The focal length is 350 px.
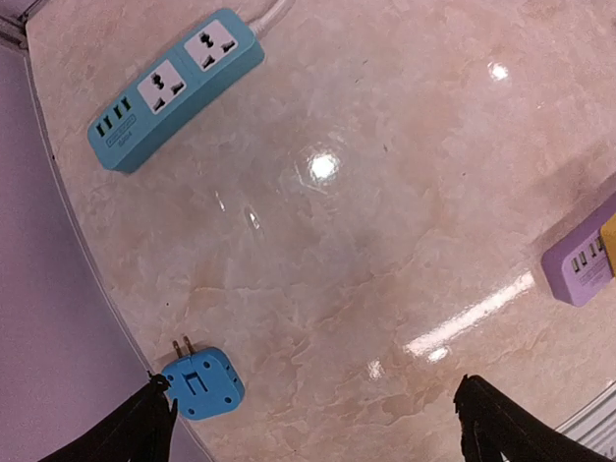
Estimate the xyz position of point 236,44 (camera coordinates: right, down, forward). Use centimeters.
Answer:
(-5.3, -13.8, 22.9)

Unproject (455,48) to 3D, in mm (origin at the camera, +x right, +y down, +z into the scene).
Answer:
(123, -152, 244)

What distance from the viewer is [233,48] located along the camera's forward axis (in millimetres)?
230

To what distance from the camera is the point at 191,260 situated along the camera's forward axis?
27.3cm

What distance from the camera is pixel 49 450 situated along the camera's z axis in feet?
0.566

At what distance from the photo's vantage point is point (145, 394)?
0.083 metres

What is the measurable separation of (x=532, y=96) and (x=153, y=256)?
35.4 centimetres

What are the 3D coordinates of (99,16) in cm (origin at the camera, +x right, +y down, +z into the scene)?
(-21.8, -22.5, 26.9)

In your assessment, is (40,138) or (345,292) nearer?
(345,292)

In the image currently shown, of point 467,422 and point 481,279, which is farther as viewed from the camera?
point 481,279

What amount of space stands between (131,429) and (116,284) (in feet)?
0.810

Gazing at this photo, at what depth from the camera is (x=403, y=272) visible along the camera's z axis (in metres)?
0.259

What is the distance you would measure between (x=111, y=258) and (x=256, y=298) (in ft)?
0.462

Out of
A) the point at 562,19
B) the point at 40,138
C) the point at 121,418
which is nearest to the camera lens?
the point at 121,418

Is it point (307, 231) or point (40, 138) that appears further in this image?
point (40, 138)

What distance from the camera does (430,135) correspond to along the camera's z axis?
0.251 meters

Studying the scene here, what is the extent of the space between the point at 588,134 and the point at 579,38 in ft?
0.331

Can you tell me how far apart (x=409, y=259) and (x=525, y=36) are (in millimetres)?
231

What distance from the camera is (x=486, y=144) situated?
247 millimetres

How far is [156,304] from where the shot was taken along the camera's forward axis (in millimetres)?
278

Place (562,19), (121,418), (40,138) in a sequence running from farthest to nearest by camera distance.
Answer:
(40,138)
(562,19)
(121,418)

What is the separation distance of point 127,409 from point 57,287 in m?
0.274

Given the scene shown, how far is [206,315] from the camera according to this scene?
0.901 feet
